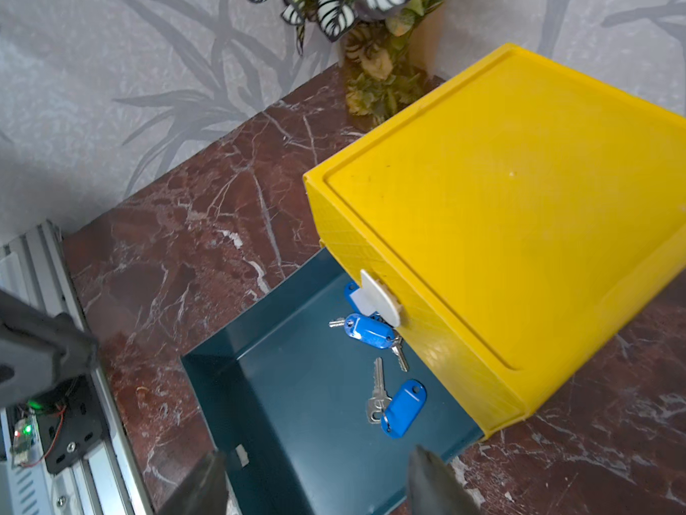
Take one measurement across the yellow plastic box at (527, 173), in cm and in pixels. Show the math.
True span ≈ 18.7 cm
Edges: (448, 81), (641, 307)
Span in pixels = √((641 - 448)² + (307 - 81)²) = 297 px
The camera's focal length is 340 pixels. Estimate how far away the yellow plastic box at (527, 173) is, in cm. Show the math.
Distance from the camera = focal length × true span / span in pixels = 340 × 18.7 / 297 = 21.4 cm
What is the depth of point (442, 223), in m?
0.21
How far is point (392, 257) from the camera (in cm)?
19.6
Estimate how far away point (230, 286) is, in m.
0.48
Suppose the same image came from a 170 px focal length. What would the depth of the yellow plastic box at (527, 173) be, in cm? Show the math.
Distance from the camera = focal length × true span / span in pixels = 170 × 18.7 / 297 = 10.7 cm
